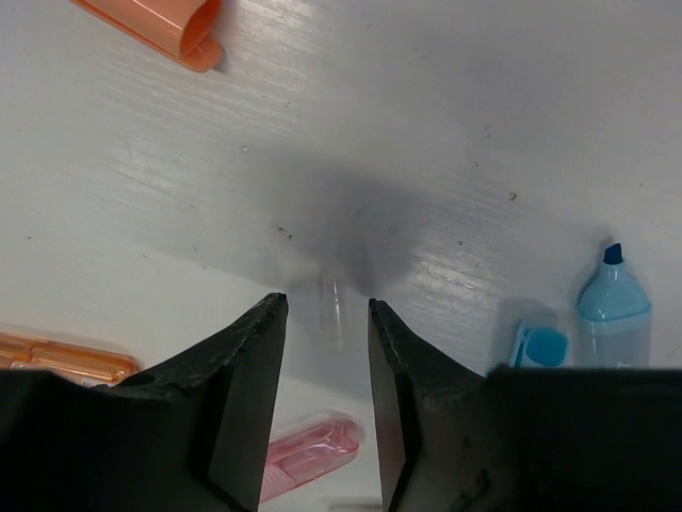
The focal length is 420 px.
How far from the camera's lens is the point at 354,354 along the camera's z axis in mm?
171

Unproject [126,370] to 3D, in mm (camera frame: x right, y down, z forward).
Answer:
(-89, 46, 173)

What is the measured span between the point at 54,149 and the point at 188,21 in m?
0.070

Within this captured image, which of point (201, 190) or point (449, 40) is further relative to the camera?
point (201, 190)

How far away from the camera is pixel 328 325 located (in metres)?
0.165

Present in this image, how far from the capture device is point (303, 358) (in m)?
0.174

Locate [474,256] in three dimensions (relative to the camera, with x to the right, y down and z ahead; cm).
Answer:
(4.7, -0.1, 14.7)

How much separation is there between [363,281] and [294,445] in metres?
0.092

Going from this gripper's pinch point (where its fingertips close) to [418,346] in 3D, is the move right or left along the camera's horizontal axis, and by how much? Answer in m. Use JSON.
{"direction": "right", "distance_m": 0.024}

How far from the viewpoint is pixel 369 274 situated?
0.153 m

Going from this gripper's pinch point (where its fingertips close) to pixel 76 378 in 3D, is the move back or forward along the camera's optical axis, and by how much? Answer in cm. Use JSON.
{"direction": "forward", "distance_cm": 2.0}

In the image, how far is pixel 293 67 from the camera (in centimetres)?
12.1

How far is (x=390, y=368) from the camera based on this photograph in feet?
0.275

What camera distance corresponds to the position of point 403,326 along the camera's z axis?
11.1cm

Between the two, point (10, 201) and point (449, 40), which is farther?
point (10, 201)

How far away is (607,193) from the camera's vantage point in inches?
5.27

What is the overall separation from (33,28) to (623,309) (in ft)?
0.672

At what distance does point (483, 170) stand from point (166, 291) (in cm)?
12.3

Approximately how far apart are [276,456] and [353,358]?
6.6 centimetres

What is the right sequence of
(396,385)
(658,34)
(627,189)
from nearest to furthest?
(396,385), (658,34), (627,189)

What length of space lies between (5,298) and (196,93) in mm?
119

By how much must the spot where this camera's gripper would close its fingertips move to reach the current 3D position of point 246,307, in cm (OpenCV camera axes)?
(-3.0, 0.2, 1.3)

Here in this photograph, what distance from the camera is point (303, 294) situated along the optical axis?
158 millimetres

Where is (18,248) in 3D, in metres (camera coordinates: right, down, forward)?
(-0.120, -0.004, 0.154)

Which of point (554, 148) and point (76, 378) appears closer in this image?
point (554, 148)

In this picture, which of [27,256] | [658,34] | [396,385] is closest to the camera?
[396,385]

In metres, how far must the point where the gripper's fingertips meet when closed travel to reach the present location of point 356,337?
0.025
